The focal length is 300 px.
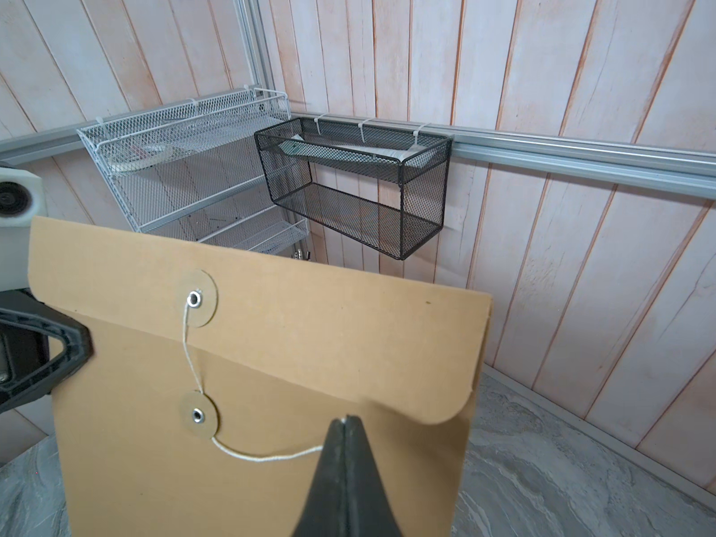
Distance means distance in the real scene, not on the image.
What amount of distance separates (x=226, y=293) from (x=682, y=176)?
1.423ft

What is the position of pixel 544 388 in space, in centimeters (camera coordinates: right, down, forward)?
(33.0, 19.9, 54.8)

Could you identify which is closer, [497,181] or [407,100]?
[497,181]

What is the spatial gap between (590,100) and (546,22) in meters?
0.10

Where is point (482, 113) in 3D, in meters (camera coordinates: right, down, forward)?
(0.172, -0.201, 0.422)

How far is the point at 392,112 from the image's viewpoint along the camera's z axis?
0.51 m

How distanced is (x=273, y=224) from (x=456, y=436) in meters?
0.69

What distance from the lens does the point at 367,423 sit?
107 millimetres

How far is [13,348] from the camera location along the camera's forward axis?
6.83 inches

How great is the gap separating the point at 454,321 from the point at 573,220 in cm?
41.5

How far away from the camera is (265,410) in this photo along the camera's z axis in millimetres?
127

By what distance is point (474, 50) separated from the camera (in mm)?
392

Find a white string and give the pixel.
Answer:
(261,458)

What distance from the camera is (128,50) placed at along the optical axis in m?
0.50

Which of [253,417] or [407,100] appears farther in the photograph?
[407,100]

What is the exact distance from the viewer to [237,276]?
126 millimetres

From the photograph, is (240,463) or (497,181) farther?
(497,181)

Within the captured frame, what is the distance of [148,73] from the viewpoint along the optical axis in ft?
1.73
